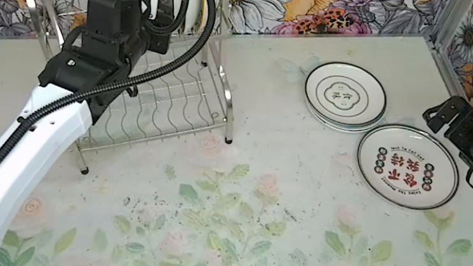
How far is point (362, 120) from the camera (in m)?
1.046
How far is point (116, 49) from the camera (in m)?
0.578
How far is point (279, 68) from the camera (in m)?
1.196
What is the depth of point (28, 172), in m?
0.487
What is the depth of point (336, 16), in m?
1.246
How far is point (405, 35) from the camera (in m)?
1.286
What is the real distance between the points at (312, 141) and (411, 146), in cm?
20.5
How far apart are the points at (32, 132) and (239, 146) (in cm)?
60.2
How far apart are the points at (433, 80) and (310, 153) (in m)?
0.389
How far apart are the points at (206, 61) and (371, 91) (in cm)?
38.9
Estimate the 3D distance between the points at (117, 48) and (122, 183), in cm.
47.9
